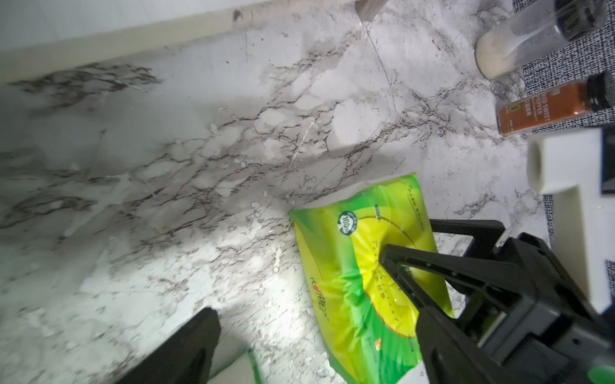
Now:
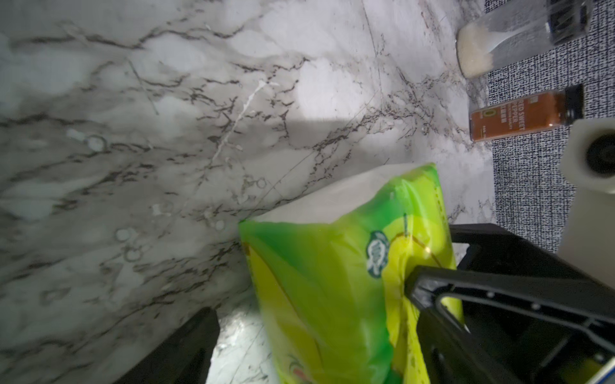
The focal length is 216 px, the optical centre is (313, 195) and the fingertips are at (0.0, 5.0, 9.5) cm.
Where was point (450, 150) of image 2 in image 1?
[472, 146]
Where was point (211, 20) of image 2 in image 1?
[286, 96]
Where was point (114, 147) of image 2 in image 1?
[249, 165]
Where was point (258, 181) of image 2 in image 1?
[312, 178]
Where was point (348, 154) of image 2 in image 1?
[370, 158]
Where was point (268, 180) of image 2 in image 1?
[317, 178]
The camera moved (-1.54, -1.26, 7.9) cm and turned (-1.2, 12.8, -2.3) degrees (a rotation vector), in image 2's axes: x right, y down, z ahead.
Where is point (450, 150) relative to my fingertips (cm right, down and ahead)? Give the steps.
Same point in image 1: (472, 146)
Lens distortion: small
Corrected for the turn = (472, 146) rotated by (1.2, -12.8, 2.3) degrees = (409, 152)
Shift in x = 409 − 450 = -41 px
Pixels from centre = 409 − 313 = 96 px
Depth = (focal length × move right − pixels from centre × move ahead) ÷ shift = (216 × (-1.54) − 96 × 7.9) ÷ (-41) = (-332.64 − 758.4) ÷ (-41) = -1091.04 ÷ (-41) = 26.6 cm
Right of the camera ≈ 16.8 cm
Down from the camera ≈ -5.1 cm
Offset = (right, down, depth) − fingertips = (16.8, -5.1, 26.6) − (0.0, 5.0, 9.5) = (16.8, -10.1, 17.1) cm
Is that point where the fingertips would close? no
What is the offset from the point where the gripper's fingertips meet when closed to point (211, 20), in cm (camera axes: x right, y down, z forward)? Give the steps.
Same point in image 1: (286, 96)
Lens distortion: small
Corrected for the turn = (286, 96) rotated by (1.2, -12.8, 2.3) degrees = (239, 83)
Shift in y = 83 − 20 = 63 px
Pixels from centre = 83 − 195 = -112 px
Depth = (focal length × move down − pixels from centre × move ahead) ÷ shift = (216 × (-1.26) − (-112) × 7.9) ÷ 63 = (-272.16 − (-884.8)) ÷ 63 = 612.64 ÷ 63 = 9.7 cm
Right of the camera ≈ -4.6 cm
Down from the camera ≈ -7.4 cm
Offset = (right, down, depth) − fingertips = (-4.6, -7.4, 9.7) − (0.0, 5.0, 9.5) = (-4.6, -12.4, 0.2) cm
Is that point where the fingertips would close? no
